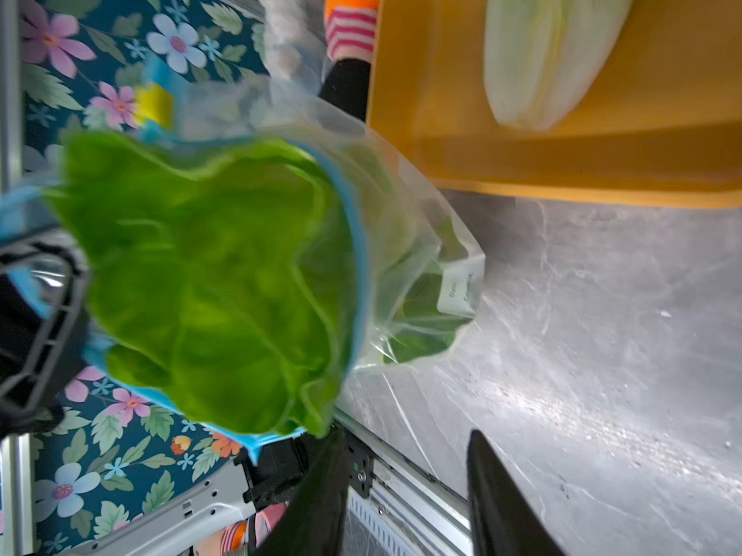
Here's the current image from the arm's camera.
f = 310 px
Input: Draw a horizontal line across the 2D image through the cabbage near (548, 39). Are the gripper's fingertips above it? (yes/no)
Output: No.
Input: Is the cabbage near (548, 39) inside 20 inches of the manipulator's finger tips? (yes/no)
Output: Yes.
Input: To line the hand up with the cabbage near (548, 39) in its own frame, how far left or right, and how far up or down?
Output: Right: 3.8 inches, up: 4.9 inches.
